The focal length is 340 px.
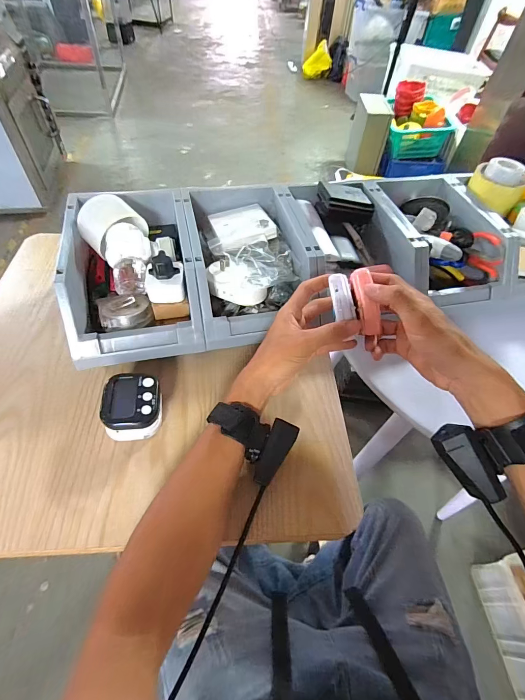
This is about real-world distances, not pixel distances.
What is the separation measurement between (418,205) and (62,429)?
0.621m

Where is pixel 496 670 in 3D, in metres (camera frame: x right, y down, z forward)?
(0.586, 0.803, 0.845)

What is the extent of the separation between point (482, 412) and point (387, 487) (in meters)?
0.885

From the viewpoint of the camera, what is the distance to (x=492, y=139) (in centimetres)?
170.1

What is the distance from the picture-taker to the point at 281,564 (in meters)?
0.788

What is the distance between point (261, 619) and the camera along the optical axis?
486 mm

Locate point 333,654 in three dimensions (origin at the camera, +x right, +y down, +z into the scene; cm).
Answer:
(9.5, 40.6, 45.0)

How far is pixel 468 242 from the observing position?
0.552 m

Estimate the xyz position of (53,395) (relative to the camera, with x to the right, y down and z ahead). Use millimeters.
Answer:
(-257, 55, 416)

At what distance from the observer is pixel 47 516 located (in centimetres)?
33.8

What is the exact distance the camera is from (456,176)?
23.68 inches

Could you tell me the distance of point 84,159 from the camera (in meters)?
2.168

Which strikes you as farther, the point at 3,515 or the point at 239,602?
the point at 239,602

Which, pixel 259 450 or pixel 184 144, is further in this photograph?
pixel 184 144

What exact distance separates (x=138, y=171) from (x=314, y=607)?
241.5 centimetres

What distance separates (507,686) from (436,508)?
1.314 ft

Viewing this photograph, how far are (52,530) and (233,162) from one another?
2481 millimetres

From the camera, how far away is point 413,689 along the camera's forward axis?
42.9cm

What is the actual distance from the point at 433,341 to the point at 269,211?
355mm

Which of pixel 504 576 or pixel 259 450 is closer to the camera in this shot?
pixel 259 450

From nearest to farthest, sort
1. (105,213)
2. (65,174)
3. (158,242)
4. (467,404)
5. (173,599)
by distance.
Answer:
(173,599), (467,404), (105,213), (158,242), (65,174)

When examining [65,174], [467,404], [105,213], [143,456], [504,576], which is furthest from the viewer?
[65,174]

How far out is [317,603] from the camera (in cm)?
68.2
